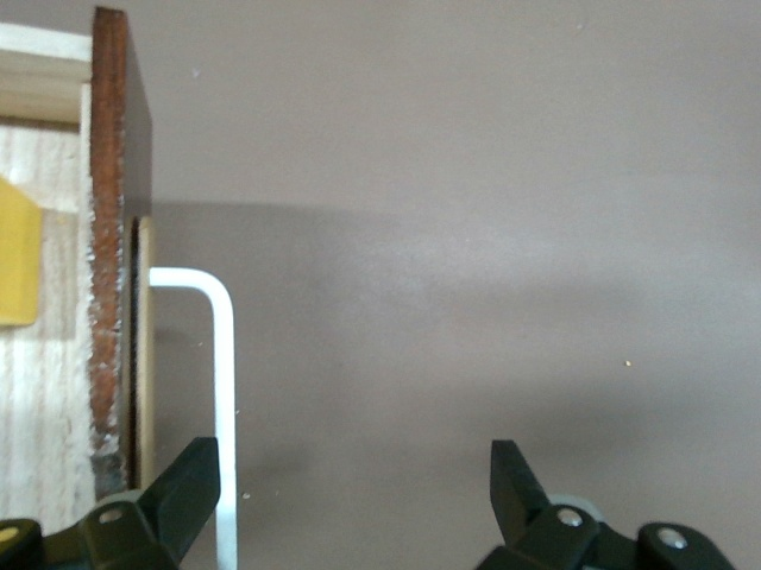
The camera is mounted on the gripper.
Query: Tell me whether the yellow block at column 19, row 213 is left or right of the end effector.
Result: left
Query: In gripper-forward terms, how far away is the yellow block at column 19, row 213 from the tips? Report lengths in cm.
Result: about 3.1 centimetres
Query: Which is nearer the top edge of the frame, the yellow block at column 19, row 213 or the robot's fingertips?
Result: the yellow block at column 19, row 213
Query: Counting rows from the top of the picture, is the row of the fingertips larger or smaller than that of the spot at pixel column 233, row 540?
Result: smaller
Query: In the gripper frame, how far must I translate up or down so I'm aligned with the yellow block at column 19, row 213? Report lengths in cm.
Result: 9.1 centimetres up
